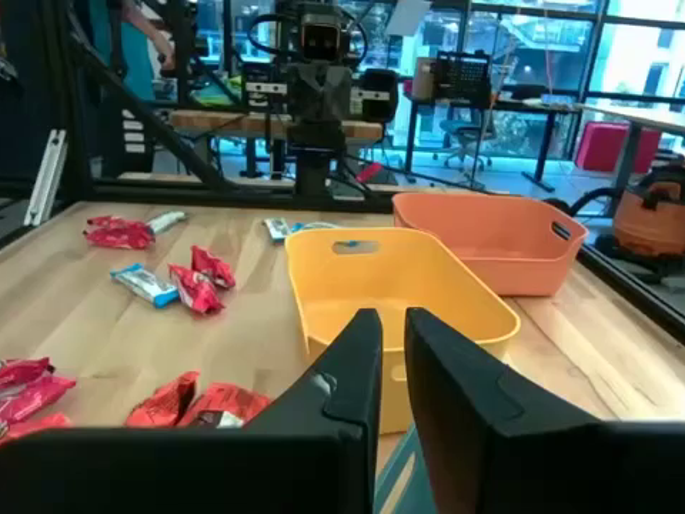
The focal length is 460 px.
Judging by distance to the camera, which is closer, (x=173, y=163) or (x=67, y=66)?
(x=67, y=66)

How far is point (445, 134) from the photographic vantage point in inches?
133.21

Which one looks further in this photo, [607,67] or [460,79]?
[607,67]

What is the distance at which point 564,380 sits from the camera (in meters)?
0.364

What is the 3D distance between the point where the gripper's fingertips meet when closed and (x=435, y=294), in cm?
32.6

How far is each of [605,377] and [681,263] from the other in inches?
111.35

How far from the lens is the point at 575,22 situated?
132.61 inches

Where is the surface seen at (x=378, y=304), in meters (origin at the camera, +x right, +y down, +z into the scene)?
(0.036, 0.046, 0.453)

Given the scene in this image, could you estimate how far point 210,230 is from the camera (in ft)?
2.012

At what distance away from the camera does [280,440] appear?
3.5 centimetres

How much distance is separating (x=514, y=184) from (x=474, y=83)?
890 millimetres

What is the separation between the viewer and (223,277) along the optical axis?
1.567ft

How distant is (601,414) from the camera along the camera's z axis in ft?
1.082

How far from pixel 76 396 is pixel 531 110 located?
3.443m

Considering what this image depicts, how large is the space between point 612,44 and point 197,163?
12.689ft

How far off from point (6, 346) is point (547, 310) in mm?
479

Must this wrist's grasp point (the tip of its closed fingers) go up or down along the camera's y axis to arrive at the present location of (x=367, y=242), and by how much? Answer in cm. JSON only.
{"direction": "up", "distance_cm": 3.3}

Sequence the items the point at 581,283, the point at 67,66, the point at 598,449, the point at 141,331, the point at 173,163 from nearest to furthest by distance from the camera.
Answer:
the point at 598,449 < the point at 141,331 < the point at 581,283 < the point at 67,66 < the point at 173,163

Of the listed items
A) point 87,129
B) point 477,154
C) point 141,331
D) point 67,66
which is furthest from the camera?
point 477,154

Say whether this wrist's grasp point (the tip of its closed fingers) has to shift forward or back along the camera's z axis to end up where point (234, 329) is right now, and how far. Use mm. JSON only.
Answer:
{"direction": "forward", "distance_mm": 296}

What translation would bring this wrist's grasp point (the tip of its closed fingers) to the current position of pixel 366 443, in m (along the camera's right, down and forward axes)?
(-0.011, 0.005, -0.051)

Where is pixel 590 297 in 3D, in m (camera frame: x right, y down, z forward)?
(0.267, 0.044, 0.491)

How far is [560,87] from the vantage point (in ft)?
11.632

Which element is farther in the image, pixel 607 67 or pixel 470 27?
pixel 607 67

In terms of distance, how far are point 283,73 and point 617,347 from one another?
0.454 metres

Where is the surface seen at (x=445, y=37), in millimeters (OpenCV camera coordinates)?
(741, -1567, 3281)

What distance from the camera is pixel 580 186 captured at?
11.604 ft
